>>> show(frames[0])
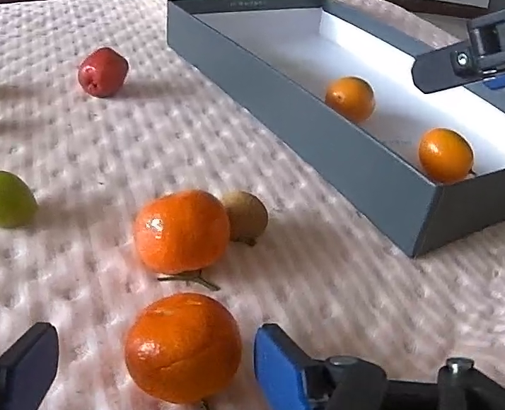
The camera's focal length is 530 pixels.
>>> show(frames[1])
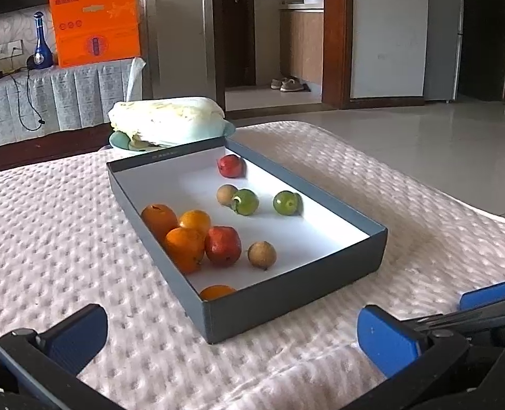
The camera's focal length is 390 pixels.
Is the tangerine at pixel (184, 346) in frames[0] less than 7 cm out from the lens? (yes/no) No
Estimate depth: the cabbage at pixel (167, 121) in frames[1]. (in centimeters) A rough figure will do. 58 cm
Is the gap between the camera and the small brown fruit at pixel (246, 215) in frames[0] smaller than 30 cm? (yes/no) Yes
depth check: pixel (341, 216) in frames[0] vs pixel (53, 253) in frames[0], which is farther Pixel (341, 216) in frames[0]
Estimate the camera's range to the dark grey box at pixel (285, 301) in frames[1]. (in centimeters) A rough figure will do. 29 cm
